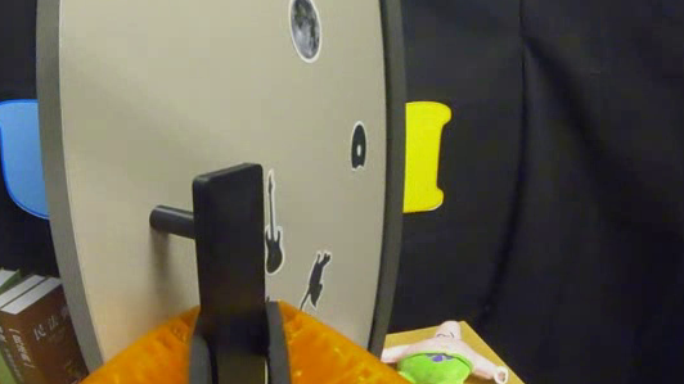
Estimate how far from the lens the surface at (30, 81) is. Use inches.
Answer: Estimated at 25.6 inches.
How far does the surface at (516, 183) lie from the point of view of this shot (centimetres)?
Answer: Depth: 110.3 centimetres.
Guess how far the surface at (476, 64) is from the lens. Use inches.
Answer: Somewhere near 38.2 inches.
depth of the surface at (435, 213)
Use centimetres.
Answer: I'd say 103.8 centimetres.
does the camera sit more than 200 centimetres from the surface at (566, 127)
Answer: No.
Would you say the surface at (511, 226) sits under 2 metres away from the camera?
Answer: Yes.
